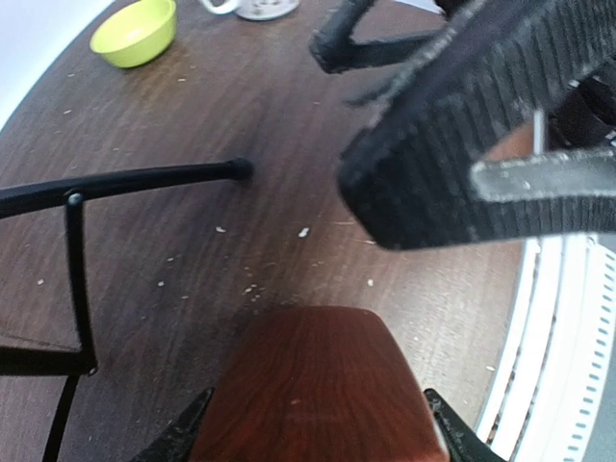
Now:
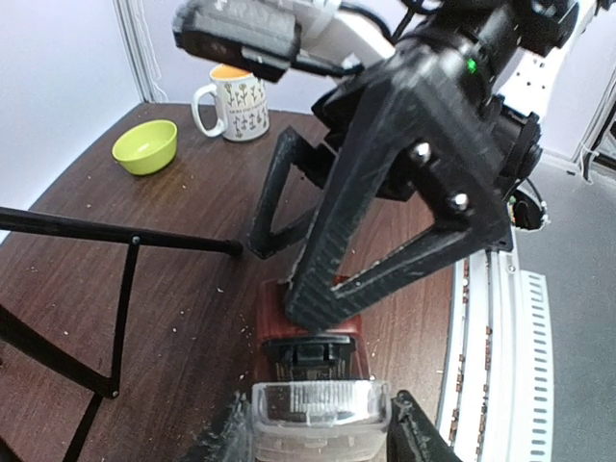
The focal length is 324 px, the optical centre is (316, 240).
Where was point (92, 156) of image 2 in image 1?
[77, 48]
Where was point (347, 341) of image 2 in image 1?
moved
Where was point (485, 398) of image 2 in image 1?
[531, 404]
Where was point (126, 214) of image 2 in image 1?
[108, 120]
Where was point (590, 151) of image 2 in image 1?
out of view
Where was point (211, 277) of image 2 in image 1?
[209, 210]
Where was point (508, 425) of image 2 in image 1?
[546, 439]
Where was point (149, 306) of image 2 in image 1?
[131, 249]
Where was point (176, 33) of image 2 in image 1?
moved
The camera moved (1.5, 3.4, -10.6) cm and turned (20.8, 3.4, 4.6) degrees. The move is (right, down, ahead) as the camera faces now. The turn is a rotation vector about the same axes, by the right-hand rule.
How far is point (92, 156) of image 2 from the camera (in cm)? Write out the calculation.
Match in image 1: (77, 48)
Lens distortion: too large to triangulate
Estimated depth ~ 52.5 cm
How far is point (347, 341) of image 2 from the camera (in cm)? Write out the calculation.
Match in image 1: it moved, so can't triangulate
Estimated depth ~ 11.0 cm
